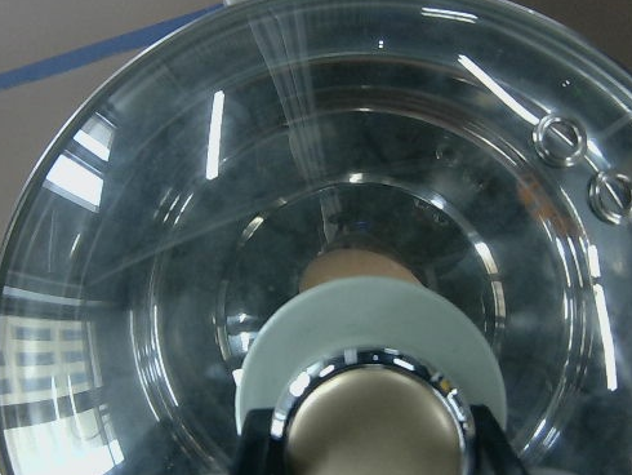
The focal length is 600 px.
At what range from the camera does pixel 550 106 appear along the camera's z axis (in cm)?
19.6

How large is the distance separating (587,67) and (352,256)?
12.5 cm

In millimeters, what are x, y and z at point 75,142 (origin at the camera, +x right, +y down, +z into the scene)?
(-81, -32, 202)

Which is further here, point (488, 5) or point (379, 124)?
point (379, 124)

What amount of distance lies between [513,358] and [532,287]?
35 millimetres

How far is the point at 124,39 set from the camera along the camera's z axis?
31.8 cm

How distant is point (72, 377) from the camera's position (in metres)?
0.216

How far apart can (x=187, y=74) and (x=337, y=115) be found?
60 mm

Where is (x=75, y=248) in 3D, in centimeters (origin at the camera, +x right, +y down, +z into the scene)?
(-8.6, 0.4, 21.4)

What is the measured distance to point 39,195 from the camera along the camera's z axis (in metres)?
0.201

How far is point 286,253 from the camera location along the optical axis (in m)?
0.271

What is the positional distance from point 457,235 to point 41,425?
0.174 meters

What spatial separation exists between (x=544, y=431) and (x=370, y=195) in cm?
12.4

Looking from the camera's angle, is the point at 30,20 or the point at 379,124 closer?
the point at 379,124

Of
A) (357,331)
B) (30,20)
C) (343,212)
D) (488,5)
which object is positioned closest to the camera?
(357,331)

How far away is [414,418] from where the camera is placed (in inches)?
5.31

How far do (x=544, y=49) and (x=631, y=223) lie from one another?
0.066 m

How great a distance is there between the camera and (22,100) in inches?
12.91

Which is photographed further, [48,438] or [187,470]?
[187,470]

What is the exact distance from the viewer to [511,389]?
0.261 m

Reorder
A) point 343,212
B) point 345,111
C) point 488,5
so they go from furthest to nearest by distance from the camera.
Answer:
point 343,212, point 345,111, point 488,5

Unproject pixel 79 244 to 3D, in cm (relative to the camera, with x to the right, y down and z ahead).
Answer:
(-8.5, 0.2, 21.6)

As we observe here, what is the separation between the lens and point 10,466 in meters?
0.195
